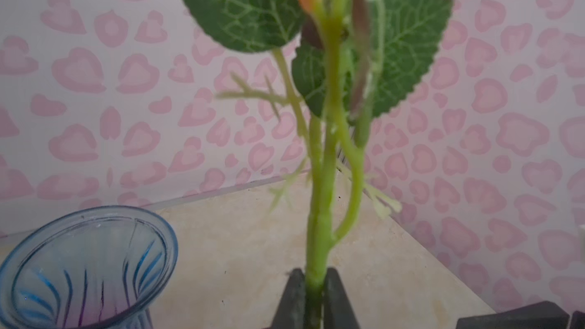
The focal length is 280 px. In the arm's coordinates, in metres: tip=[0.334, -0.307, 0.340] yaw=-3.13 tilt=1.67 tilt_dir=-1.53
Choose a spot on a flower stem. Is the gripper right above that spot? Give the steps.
Flower stem: at (323, 177)
Going straight down, the gripper lands at: (314, 281)
Offset right in the picture: about -0.009 m, after correcting for the viewing angle (in raw pixels, the point is right of the landing spot)
Offset up in the picture: about -0.001 m
Picture right, in the arm's axes = (cos(yaw), sin(yaw)) = (cos(-3.13), sin(-3.13)) = (-1.000, -0.012)
Picture up, in the arm's axes = (-sin(yaw), cos(yaw)) = (0.012, -1.000)
Move = offset right * picture right + offset up * picture up = -0.009 * (-1.000, -0.012) + (-0.001) * (0.012, -1.000) = (0.009, 0.001) m
Goal = tip + move = (0.334, -0.307) + (0.009, 0.001) = (0.343, -0.306) m
Distance to move = sqrt(0.009^2 + 0.001^2) = 0.009 m
Lined up (within 0.02 m)? 0.009 < 0.02, so yes
